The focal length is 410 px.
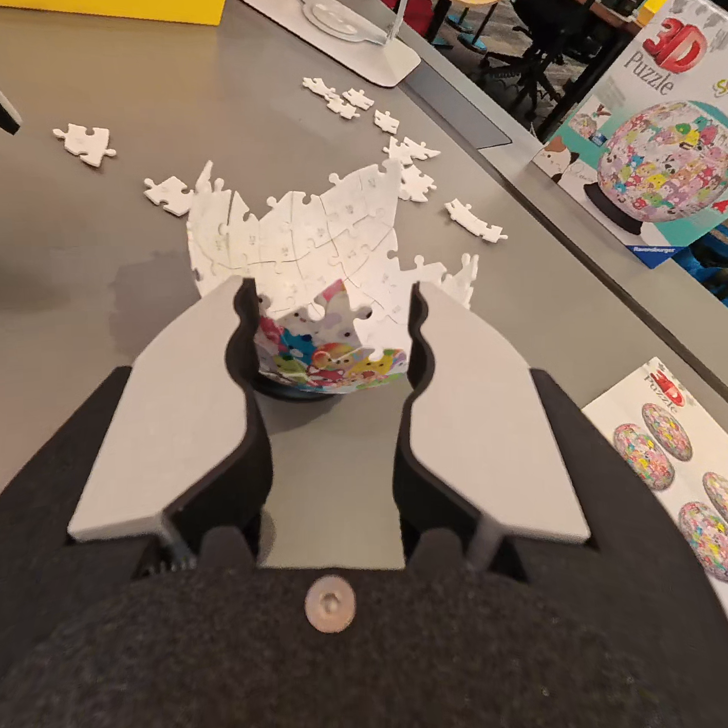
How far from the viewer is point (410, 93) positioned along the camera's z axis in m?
0.479

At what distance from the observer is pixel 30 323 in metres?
0.182

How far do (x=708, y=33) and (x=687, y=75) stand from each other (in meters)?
0.033

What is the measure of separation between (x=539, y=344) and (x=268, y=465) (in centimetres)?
29.6

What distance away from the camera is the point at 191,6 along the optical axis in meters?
0.344

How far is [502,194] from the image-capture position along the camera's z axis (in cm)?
43.6

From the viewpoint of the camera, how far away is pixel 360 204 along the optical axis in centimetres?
22.0

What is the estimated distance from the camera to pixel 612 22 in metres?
1.689

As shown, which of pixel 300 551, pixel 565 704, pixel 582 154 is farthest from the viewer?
pixel 582 154

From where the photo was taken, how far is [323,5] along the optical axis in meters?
0.482

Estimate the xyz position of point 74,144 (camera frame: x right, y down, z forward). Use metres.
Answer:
(-0.184, -0.139, 0.235)

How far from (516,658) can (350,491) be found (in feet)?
0.546

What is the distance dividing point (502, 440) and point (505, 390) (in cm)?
1.4

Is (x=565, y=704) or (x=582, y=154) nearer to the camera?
(x=565, y=704)

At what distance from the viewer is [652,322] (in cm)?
42.6

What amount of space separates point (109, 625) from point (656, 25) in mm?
581

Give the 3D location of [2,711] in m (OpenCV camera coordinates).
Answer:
(-0.036, 0.034, 0.043)

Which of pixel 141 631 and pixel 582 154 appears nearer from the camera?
pixel 141 631

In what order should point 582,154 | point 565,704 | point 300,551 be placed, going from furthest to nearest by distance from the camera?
point 582,154
point 300,551
point 565,704

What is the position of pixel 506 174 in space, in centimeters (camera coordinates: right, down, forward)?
(16.2, -22.0, 46.6)

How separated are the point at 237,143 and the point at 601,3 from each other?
2346 millimetres

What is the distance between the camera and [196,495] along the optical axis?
0.065m
